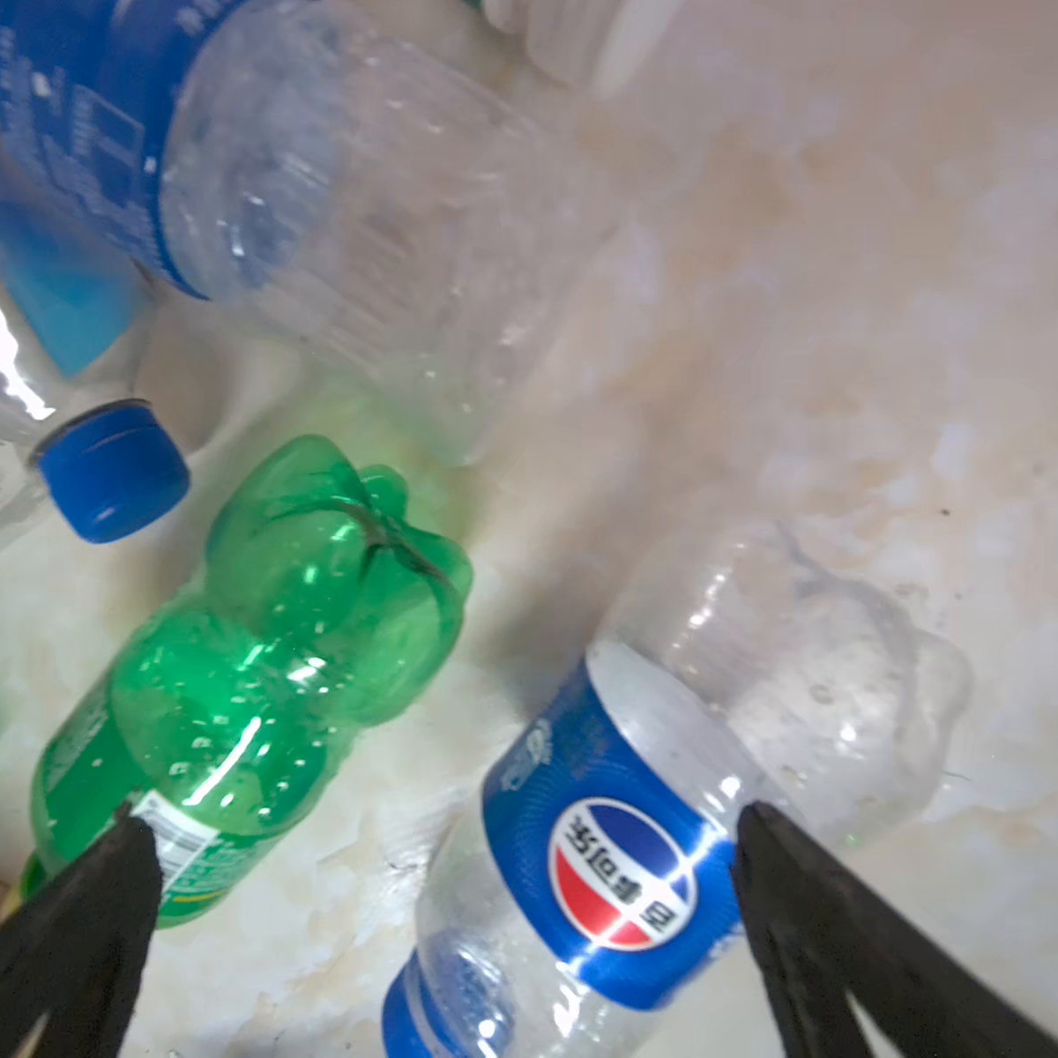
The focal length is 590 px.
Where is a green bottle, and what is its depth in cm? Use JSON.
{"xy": [264, 642], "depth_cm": 12.0}
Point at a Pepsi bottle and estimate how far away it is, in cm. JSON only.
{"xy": [622, 871], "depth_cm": 11.1}
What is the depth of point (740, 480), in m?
0.150
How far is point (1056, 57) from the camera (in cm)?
12.6
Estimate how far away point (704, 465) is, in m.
0.151
